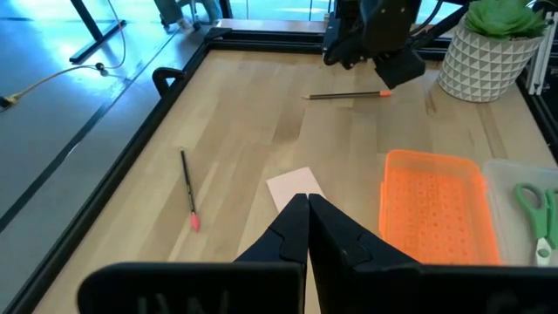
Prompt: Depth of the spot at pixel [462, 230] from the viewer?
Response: Looks like 389 mm.

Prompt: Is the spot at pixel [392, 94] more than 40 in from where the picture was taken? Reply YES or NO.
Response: NO.

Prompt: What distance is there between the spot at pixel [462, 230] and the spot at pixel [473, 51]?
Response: Roughly 324 mm.

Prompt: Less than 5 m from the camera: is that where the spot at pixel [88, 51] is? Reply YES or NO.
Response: YES.

